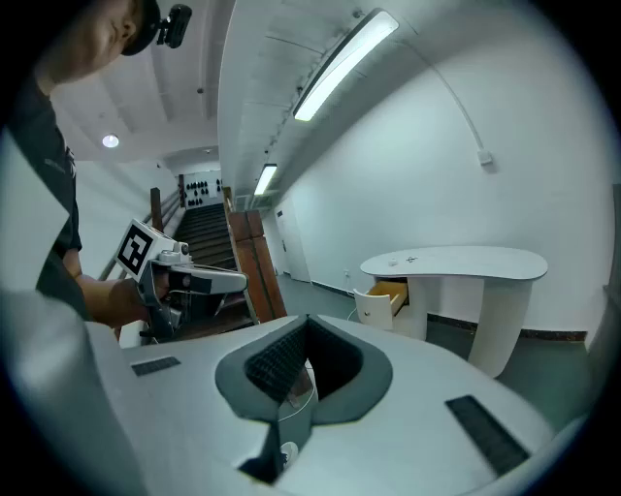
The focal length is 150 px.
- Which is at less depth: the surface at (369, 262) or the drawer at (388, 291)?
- the drawer at (388, 291)
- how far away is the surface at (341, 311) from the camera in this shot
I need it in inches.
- 75.6 inches
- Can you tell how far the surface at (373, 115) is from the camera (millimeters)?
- 1125 millimeters
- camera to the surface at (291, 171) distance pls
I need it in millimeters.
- 2827 millimeters
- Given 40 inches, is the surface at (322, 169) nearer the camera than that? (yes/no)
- no
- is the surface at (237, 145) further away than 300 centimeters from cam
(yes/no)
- no
